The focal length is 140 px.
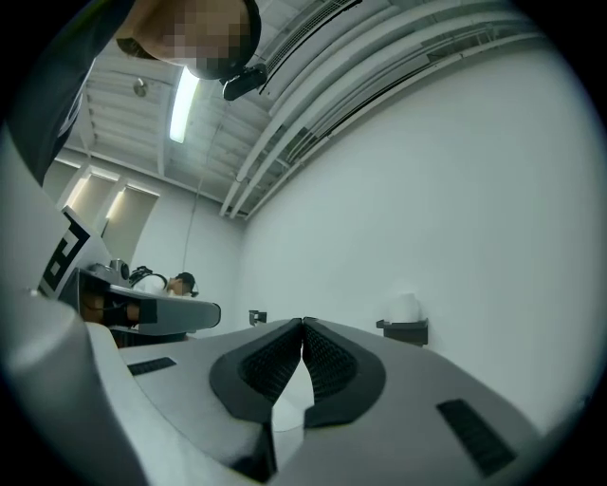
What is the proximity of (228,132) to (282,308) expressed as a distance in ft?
6.92

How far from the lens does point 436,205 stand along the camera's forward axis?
46.4cm

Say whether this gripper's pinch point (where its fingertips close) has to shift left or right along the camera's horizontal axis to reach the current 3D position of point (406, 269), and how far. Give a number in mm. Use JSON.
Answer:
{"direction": "right", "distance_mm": 421}

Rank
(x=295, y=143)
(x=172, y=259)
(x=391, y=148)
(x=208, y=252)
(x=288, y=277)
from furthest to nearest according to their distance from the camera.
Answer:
(x=208, y=252) > (x=172, y=259) > (x=295, y=143) > (x=288, y=277) > (x=391, y=148)

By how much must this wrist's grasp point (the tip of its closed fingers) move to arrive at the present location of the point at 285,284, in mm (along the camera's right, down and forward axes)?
(-153, 284, 1026)

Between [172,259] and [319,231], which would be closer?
[319,231]

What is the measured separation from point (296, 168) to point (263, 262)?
118.9 centimetres

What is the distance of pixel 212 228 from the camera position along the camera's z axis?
7.507 feet

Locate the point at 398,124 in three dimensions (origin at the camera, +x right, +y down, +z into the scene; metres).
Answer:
(0.625, -0.784, 0.689)

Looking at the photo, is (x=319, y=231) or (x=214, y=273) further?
(x=214, y=273)

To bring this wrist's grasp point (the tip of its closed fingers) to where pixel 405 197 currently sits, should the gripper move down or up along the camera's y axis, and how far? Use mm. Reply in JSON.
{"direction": "up", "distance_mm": 267}

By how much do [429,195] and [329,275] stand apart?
652 millimetres

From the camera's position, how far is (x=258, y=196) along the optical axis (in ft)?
7.87

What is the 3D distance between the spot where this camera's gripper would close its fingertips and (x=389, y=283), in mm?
585

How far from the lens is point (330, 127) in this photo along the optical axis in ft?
3.86

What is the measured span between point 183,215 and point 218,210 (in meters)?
0.65

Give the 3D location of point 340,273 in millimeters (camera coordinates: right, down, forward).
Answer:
(193, 170, 764)

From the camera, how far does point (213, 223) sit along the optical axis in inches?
91.72

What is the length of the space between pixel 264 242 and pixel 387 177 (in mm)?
1444

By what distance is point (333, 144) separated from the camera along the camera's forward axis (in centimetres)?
119.4

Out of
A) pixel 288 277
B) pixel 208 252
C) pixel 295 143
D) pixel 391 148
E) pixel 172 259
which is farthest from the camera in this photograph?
pixel 208 252

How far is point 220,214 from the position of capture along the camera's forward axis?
2.41 metres

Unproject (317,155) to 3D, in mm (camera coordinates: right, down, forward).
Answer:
(130, -914, 1358)

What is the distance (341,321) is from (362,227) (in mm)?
503

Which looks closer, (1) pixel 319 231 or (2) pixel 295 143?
(1) pixel 319 231

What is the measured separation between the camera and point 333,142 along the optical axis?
47.43 inches

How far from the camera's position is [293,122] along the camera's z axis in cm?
113.7
